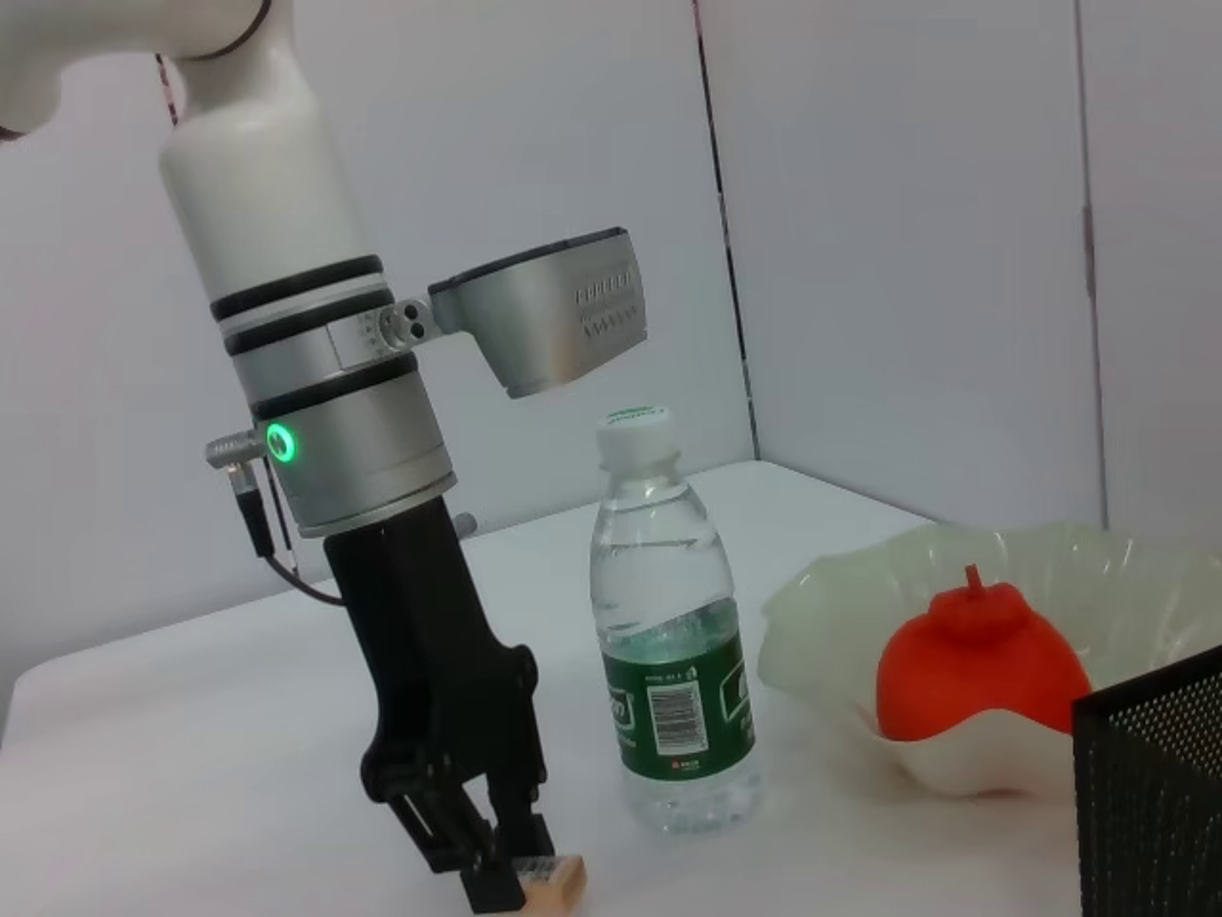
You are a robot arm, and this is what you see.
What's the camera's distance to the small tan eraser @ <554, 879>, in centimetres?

43 cm

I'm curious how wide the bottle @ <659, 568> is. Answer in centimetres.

6 cm

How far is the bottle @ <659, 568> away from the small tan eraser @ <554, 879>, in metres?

0.12 m

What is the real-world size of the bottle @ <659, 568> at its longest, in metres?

0.18 m

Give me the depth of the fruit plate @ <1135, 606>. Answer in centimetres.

56 cm

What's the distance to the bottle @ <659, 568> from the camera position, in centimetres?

46 cm

